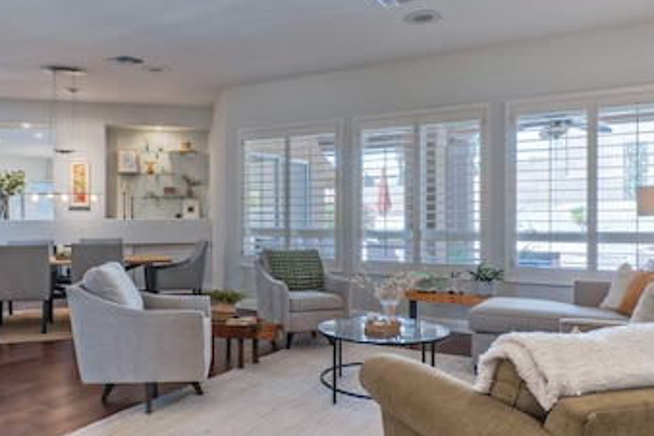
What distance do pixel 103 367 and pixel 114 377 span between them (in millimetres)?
91

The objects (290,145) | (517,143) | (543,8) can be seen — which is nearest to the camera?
(543,8)

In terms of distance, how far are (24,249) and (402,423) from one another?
15.1ft

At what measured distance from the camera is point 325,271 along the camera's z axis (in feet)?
19.6

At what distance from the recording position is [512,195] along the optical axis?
18.4 ft

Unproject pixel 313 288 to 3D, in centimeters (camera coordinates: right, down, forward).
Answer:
(-15, 68, 545)

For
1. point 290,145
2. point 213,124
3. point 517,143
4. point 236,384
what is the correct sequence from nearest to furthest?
point 236,384
point 517,143
point 290,145
point 213,124

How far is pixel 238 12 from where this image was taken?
4.66 m

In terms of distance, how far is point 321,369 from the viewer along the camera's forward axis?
168 inches

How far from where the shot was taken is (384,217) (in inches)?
243

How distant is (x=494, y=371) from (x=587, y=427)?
339mm

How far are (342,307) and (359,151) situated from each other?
1936 mm

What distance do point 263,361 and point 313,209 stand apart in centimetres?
250

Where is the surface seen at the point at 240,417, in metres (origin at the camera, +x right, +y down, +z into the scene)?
(-0.50, 1.14, 3.19)

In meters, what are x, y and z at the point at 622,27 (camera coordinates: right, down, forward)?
(2.48, -1.60, 5.28)

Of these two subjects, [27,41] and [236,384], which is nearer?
[236,384]

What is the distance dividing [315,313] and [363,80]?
9.03 ft

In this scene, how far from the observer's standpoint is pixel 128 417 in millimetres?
3153

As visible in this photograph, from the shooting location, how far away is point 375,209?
623cm

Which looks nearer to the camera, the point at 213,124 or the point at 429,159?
the point at 429,159

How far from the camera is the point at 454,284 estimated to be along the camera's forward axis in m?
5.45

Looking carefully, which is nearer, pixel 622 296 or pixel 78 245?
pixel 622 296

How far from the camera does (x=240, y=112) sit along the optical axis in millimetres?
7149
